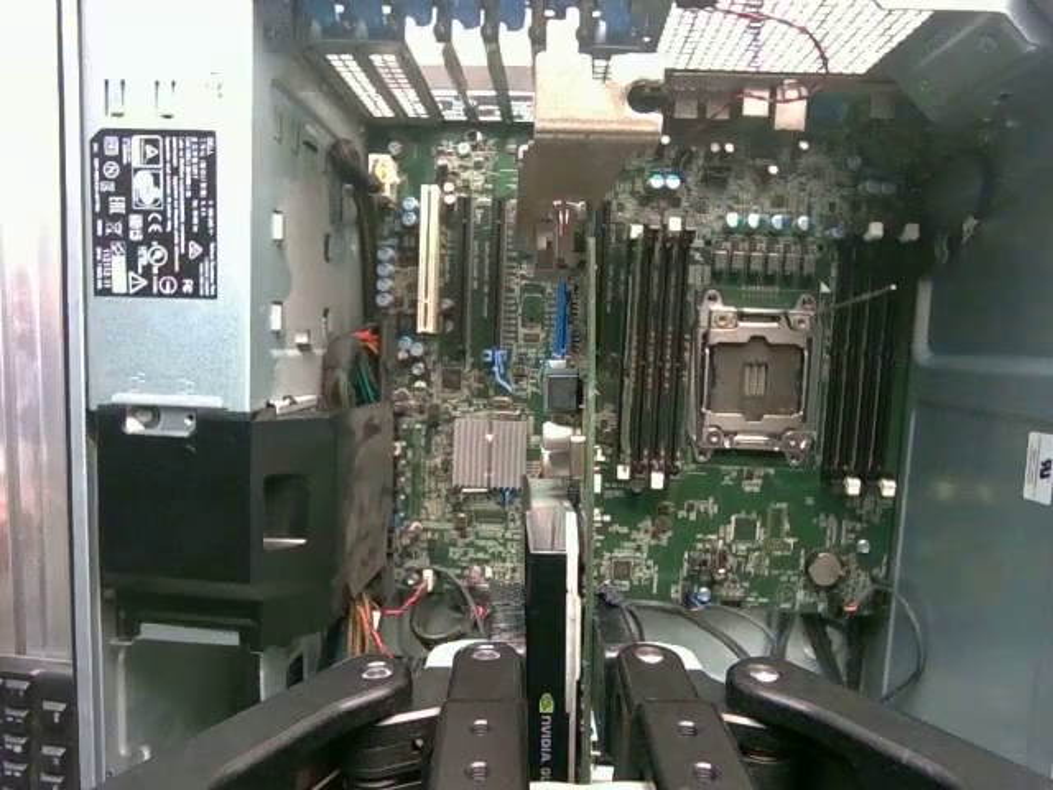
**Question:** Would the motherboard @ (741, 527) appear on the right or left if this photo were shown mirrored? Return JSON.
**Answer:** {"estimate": "left"}

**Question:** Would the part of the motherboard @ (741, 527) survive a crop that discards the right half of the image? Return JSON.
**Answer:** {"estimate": "no"}

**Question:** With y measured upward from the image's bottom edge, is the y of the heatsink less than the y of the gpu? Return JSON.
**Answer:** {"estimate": "no"}

